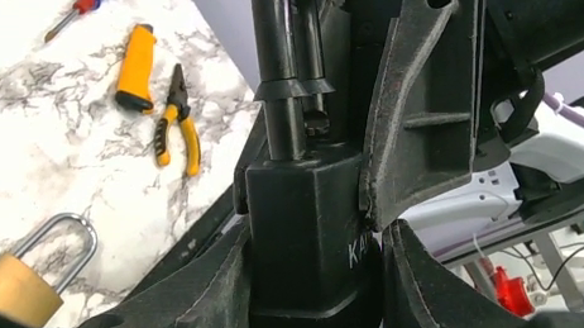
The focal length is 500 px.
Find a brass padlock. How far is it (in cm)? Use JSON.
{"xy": [9, 289], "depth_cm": 34.2}
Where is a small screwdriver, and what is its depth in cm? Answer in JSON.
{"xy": [87, 1], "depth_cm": 52.0}
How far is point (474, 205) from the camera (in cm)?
50.5
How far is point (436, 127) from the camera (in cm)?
17.8
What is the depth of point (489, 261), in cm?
148.6
